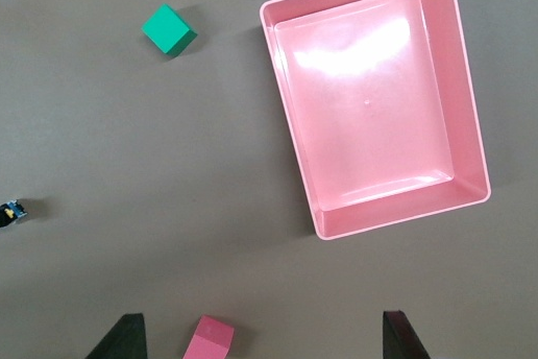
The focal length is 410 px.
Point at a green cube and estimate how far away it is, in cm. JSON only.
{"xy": [167, 28], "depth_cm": 55.7}
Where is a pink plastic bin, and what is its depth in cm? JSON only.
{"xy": [368, 54], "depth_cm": 60.0}
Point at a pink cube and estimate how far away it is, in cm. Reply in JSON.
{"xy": [209, 346], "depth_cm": 63.6}
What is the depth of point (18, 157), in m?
0.64
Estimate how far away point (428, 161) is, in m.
0.63
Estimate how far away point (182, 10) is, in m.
0.59
